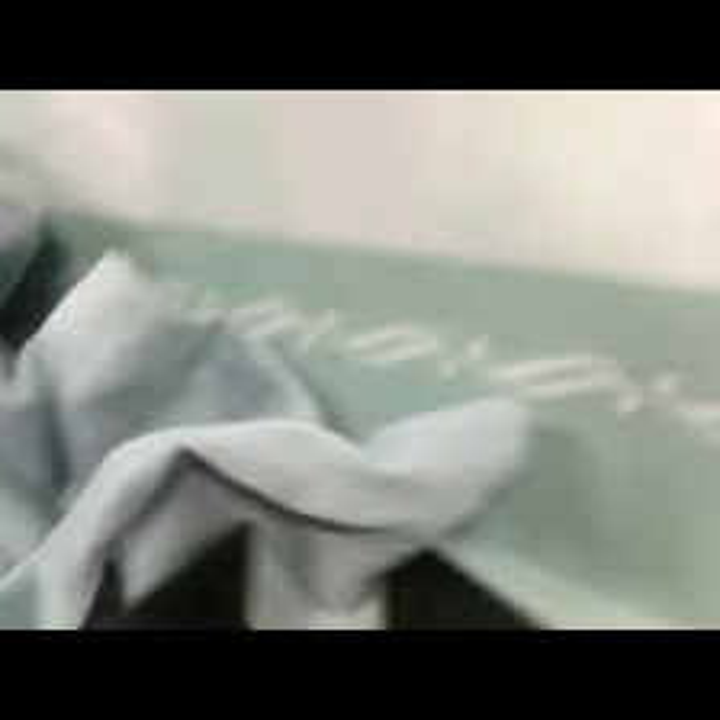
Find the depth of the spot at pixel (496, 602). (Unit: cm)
14.3
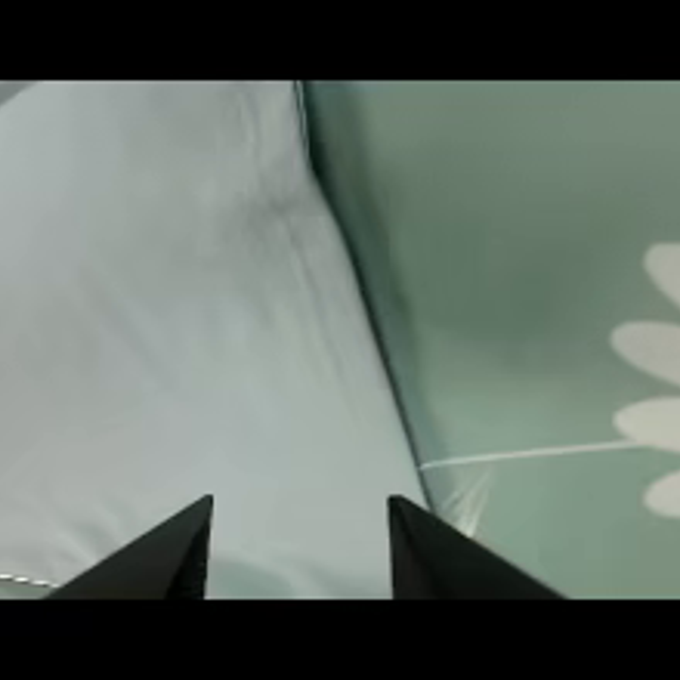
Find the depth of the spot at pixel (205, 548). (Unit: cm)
17.8
